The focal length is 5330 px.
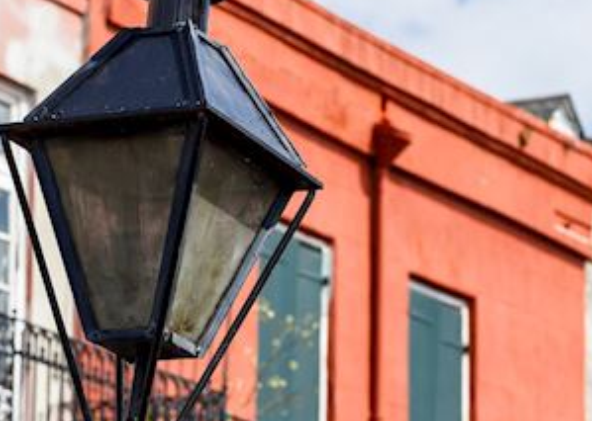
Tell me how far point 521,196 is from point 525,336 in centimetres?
106

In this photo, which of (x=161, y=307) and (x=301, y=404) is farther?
(x=301, y=404)

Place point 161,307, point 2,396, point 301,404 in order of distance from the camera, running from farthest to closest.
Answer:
point 301,404 → point 2,396 → point 161,307

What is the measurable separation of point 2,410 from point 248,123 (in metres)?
18.9

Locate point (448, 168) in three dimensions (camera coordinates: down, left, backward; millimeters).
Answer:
(-297, -1088, -38058)

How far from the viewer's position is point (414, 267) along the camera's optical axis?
37.2 metres

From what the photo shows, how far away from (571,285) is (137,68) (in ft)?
100

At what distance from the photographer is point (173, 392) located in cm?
3077

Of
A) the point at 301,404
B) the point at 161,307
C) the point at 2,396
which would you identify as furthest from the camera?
the point at 301,404

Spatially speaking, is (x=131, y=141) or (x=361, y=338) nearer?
(x=131, y=141)

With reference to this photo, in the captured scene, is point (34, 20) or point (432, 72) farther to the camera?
point (432, 72)

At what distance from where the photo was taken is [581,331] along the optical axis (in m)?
40.6

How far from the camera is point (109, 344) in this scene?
388 inches

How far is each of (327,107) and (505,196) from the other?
12.4 ft

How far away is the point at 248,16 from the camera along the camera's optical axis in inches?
1344

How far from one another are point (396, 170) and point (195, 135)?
27.3m

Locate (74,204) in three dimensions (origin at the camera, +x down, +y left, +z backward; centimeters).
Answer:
(-1, 41, -991)

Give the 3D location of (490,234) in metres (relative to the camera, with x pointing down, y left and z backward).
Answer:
(0.17, -1.42, -38.97)

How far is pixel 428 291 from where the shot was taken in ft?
123

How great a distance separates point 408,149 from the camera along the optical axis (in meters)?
37.2

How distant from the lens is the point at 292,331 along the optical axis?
114ft

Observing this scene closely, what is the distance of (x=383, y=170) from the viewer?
120 feet

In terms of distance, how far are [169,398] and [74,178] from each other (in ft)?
64.7
